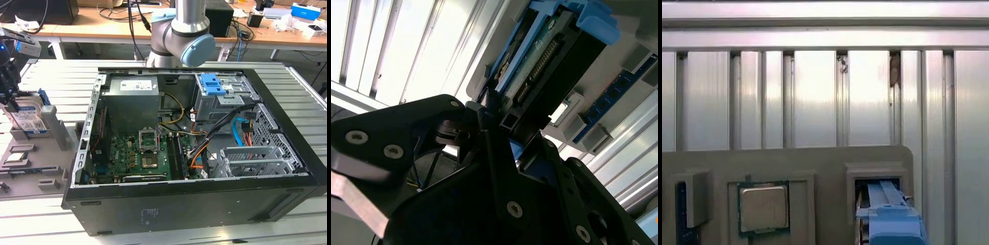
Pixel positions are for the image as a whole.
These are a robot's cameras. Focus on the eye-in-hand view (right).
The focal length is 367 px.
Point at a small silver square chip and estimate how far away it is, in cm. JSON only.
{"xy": [762, 206], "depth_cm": 25.4}
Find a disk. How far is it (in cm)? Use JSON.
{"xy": [894, 226], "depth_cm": 13.0}
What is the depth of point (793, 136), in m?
0.27
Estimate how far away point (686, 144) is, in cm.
27.3
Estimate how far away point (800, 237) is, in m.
0.26
